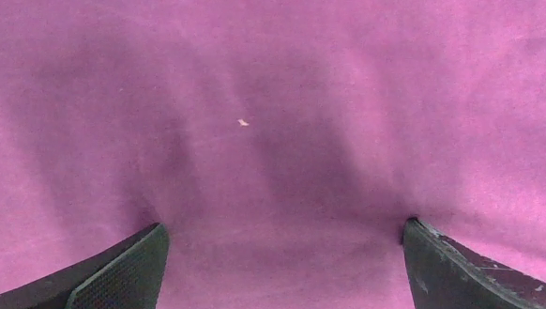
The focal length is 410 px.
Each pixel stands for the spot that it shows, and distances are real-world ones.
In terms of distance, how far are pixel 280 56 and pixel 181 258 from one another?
0.274 feet

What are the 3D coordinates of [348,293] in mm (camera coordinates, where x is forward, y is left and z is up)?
(156, -29, -54)

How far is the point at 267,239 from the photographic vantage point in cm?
15.2

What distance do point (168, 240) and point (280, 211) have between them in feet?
0.14

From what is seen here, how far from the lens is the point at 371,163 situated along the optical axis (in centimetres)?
14.5

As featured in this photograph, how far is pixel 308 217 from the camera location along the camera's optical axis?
150 mm

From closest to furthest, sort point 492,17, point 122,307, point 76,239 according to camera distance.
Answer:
point 122,307 → point 492,17 → point 76,239

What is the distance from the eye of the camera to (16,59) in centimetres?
14.1

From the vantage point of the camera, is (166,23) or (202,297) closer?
(166,23)

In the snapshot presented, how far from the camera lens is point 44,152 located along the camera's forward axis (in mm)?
148

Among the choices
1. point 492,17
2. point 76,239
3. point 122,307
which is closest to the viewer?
point 122,307

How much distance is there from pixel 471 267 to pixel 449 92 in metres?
0.07

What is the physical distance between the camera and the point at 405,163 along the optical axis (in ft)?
0.47

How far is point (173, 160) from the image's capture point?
147mm

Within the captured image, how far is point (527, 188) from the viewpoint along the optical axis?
0.473 ft

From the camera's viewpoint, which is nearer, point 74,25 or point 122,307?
point 122,307

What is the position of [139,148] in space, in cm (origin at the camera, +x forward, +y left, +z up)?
(14.6, 4.8, 0.2)

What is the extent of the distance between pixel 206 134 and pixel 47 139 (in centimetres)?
5.7

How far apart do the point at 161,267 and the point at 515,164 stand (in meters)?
0.13

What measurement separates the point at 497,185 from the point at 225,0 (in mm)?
115

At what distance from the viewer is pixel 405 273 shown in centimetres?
15.3

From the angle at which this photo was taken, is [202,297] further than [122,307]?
Yes

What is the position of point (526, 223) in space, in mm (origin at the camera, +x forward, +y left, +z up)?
(147, -94, -25)
